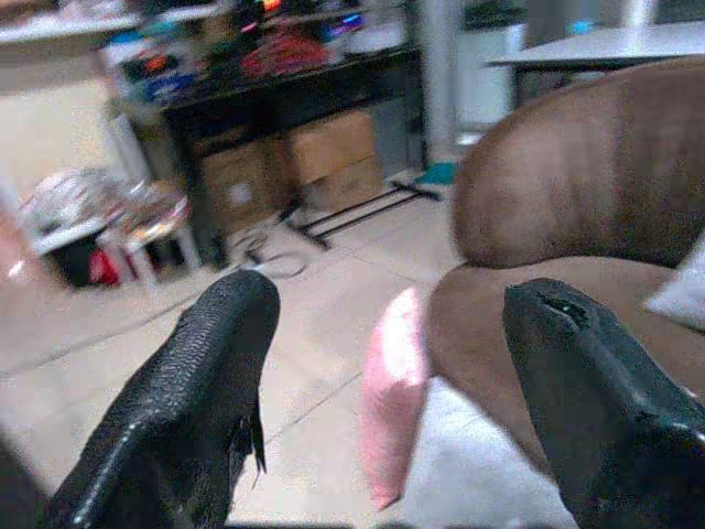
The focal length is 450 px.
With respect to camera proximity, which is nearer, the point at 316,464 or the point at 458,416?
the point at 458,416

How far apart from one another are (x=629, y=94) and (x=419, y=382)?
2.281 ft

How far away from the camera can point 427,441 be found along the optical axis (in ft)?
2.17

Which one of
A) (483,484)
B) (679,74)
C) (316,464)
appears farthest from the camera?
(316,464)

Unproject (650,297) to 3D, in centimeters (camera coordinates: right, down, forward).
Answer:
(50.7, 5.8, 78.0)

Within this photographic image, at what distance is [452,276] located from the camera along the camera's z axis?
3.168 feet

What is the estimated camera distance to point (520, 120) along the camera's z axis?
91.8 centimetres

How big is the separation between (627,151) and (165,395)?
1.01m

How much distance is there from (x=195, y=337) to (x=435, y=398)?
68.6cm

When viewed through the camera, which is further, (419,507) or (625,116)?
(625,116)

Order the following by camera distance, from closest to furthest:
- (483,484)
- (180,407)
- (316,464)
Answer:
(180,407) < (483,484) < (316,464)

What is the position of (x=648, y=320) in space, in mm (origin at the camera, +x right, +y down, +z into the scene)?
(461, 90, 714)

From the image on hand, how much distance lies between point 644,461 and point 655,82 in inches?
41.02

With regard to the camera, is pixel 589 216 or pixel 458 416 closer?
pixel 458 416

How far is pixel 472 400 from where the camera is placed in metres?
0.70

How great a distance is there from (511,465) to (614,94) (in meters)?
0.74

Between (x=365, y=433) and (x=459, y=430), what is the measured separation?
0.31m

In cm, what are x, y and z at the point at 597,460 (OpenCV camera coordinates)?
(3.7, 3.0, 6.9)

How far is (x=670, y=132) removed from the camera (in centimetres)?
84.5

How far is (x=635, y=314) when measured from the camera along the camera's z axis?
733 mm

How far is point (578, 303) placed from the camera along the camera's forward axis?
77mm

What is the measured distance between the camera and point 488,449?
0.60 m

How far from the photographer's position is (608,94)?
900mm
